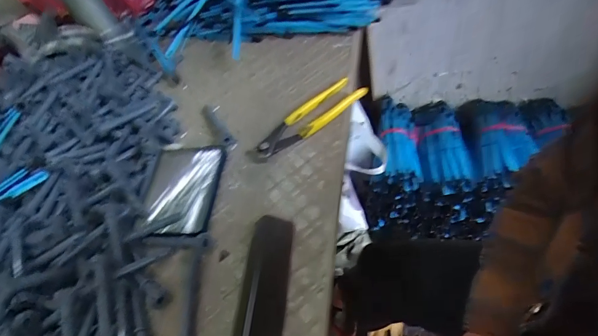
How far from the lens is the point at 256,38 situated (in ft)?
1.99

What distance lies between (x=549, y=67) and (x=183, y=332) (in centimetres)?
89.3

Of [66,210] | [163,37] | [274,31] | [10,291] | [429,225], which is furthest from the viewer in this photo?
[429,225]

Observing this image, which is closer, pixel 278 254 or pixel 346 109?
pixel 278 254

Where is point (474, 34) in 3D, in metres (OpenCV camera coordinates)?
(0.361, -0.274, 0.726)

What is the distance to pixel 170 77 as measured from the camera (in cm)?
59.3

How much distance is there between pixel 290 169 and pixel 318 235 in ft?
0.33

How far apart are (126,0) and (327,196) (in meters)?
0.63

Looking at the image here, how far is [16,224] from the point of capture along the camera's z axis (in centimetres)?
41.8

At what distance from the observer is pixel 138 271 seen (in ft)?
1.27

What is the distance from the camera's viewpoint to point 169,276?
38.8 centimetres

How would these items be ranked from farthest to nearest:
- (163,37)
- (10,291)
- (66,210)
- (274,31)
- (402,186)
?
(402,186) → (163,37) → (274,31) → (66,210) → (10,291)

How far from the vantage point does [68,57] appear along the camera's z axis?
61.7 cm

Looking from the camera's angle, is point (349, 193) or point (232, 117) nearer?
point (232, 117)

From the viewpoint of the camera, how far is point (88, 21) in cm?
66.8

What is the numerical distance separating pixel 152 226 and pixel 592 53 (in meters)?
0.93

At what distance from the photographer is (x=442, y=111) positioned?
91.0cm

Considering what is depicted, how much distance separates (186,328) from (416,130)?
28.20 inches

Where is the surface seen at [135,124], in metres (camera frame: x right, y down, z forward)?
(-0.250, -0.067, 0.538)

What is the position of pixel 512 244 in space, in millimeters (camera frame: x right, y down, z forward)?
(207, 74, 342)

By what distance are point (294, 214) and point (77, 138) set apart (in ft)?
1.10

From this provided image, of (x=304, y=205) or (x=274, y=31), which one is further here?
(x=274, y=31)

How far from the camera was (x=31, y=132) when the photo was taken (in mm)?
500
